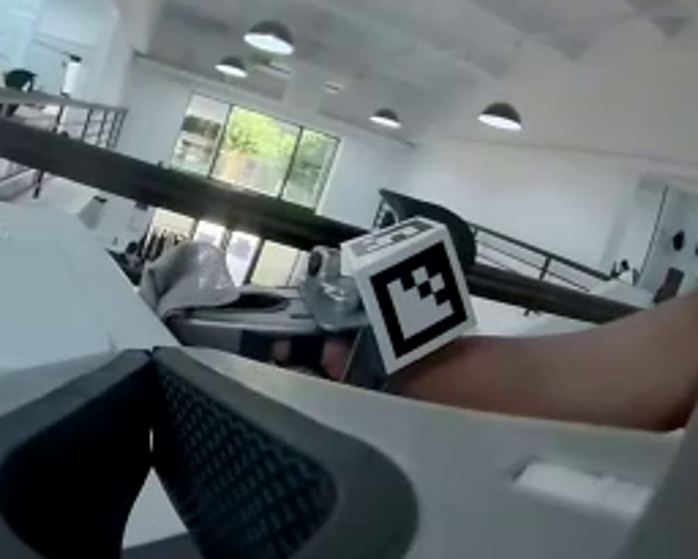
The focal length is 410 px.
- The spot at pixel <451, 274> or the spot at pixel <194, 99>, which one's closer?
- The spot at pixel <451, 274> is nearer.
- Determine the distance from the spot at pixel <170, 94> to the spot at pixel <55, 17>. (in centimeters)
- Just about 192cm.
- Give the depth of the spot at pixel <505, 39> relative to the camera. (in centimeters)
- I'd say 508cm.
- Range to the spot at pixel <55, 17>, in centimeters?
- Roughly 330cm from the viewpoint.
